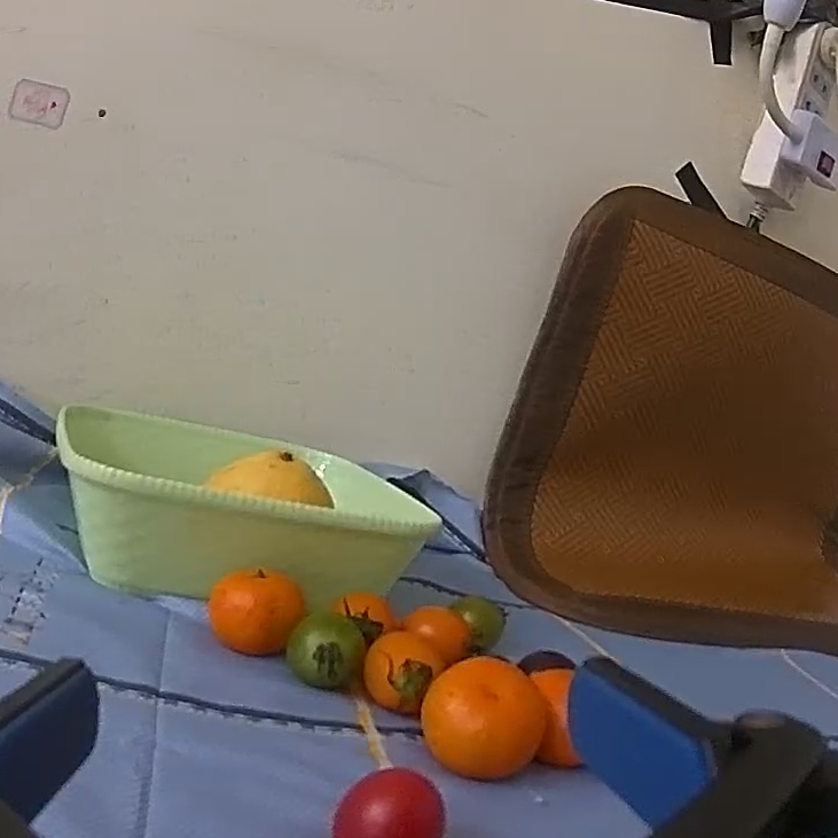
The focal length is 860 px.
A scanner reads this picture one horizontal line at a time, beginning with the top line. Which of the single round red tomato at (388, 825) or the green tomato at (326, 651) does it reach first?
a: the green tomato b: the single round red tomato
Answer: a
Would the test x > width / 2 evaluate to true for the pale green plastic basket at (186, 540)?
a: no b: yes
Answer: a
